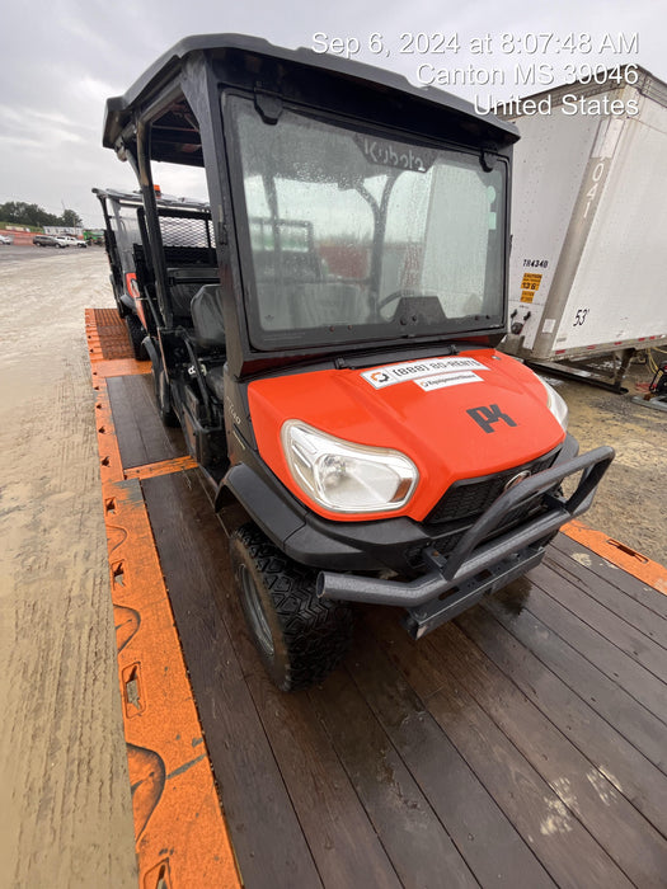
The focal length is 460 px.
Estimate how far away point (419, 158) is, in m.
1.617
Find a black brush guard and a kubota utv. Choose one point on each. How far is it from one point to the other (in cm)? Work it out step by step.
Black brush guard: pixel (480, 550), depth ≈ 140.4 cm
Kubota utv: pixel (343, 339), depth ≈ 158.4 cm
Gap across the image ≈ 79.3 cm
Depth gap = 158.4 − 140.4 = 18.0 cm
Total distance = √(gap across the image² + depth gap²) = √(79.3² + 18.0²) = 81.3 cm
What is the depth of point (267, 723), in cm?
154.1
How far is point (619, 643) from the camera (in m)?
1.838
